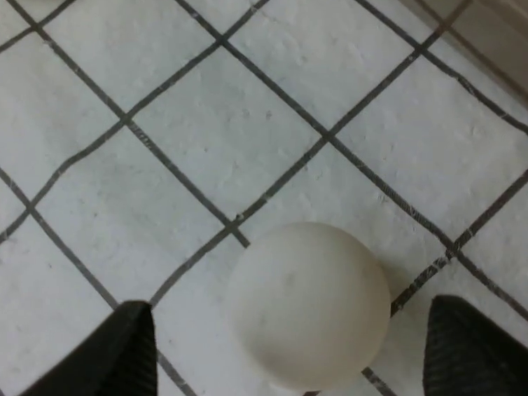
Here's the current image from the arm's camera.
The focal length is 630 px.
At what distance from the camera does the table tennis ball at pixel (307, 296) appear?
Answer: 14.0 cm.
For a two-finger grasp, how wide is the table tennis ball at pixel (307, 296)?
Answer: 3.8 cm.
